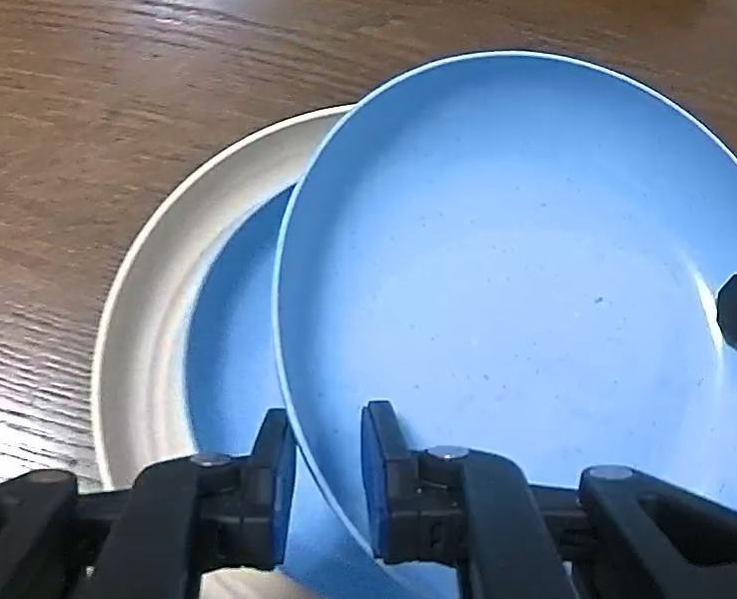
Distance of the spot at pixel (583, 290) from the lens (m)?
about 0.199 m

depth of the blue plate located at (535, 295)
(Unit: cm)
about 19.6 cm

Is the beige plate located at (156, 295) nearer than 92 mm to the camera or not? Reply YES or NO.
NO

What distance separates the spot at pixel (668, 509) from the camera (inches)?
about 3.6 in

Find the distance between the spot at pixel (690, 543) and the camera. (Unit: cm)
about 8.6 cm

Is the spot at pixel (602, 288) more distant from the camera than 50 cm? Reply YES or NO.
NO

